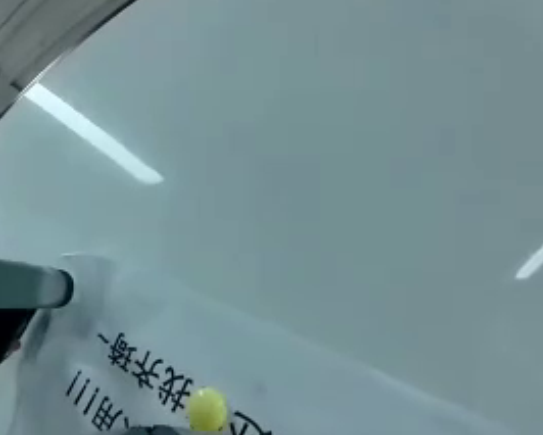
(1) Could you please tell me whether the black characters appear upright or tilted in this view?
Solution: They appear tilted.
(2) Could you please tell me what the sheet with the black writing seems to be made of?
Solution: Paper or thin plastic
(3) I need the actual distance from the paper located at (117, 374) to the surface at (333, 401), not the on-screen one. Give it in mm. Leave out the unit.
Solution: 110
(4) How far away does the surface at (343, 90) sit from the point where this was shot in mm? Leave out the unit.
Solution: 171
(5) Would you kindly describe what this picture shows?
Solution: A smooth, pale, glossy surface reflects bright strips of light, with a white sheet bearing black Chinese characters and a small round yellow object near the bottom.
(6) Can you tell how far the paper located at (117, 374) is from the camera in mm? Leave out the unit.
Solution: 135
(7) The magnet located at (207, 411) is how far from the camera in mm? Leave out the unit.
Solution: 107
